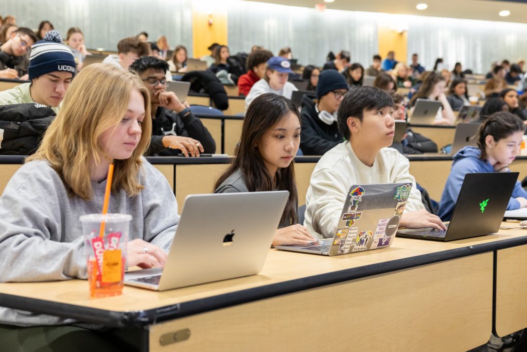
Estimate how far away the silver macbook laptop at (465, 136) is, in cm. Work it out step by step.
Edges: (458, 123), (458, 151)
True size: about 19.7 cm
Size in the image = 151 - 123 = 28 px
Focal length: about 610 px
Depth = focal length * true size / size in the image = 610 * 19.7 / 28 = 429.2 cm
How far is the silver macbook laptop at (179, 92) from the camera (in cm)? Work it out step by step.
Edges: (166, 89), (189, 89)
True size: about 17.2 cm
Size in the image = 189 - 166 = 23 px
Depth = focal length * true size / size in the image = 610 * 17.2 / 23 = 456.2 cm
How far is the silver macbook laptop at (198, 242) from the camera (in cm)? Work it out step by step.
Edges: (124, 284), (287, 193)
True size: about 37.9 cm
Size in the image = sqrt((287 - 124)^2 + (284 - 193)^2) = 187 px
Depth = focal length * true size / size in the image = 610 * 37.9 / 187 = 123.6 cm
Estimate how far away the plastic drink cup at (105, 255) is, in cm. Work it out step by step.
Edges: (105, 214), (105, 297)
True size: about 15.4 cm
Size in the image = 297 - 214 = 83 px
Depth = focal length * true size / size in the image = 610 * 15.4 / 83 = 113.2 cm
